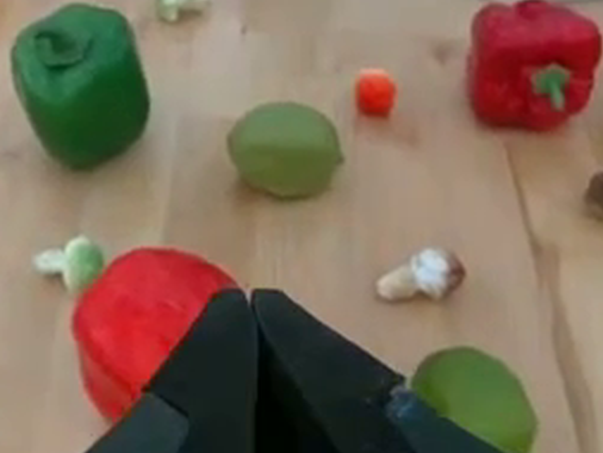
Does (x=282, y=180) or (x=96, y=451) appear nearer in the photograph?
(x=96, y=451)

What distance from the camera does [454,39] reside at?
1.742 ft

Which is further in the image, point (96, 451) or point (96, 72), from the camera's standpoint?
point (96, 72)

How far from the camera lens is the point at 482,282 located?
1.322 ft

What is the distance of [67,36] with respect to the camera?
40.0 cm

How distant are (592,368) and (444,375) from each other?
0.09 metres

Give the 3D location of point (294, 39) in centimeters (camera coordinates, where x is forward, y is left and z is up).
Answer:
(52.7, 0.6, 12.7)

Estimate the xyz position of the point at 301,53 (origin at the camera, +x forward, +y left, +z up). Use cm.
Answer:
(51.7, 0.1, 11.5)

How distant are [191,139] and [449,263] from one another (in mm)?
172

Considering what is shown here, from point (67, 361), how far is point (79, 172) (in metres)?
0.13

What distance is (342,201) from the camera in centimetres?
43.4

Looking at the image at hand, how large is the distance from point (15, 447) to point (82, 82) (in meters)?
0.18

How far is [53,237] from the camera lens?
409 millimetres

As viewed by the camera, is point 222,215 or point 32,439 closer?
point 32,439

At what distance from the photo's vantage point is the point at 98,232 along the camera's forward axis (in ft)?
1.36

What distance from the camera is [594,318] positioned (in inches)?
15.44

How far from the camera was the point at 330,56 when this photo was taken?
51.6 centimetres
